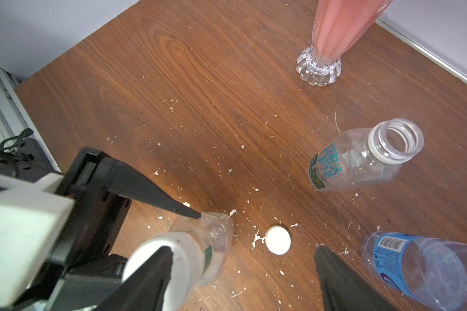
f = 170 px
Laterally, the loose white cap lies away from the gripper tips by three inches to the right.
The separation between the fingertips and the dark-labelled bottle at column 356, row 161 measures seven inches.
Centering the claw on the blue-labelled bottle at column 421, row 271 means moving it seven inches to the right and three inches down.
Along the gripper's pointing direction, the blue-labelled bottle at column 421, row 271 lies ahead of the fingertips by two inches.
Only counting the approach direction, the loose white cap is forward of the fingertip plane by five inches.
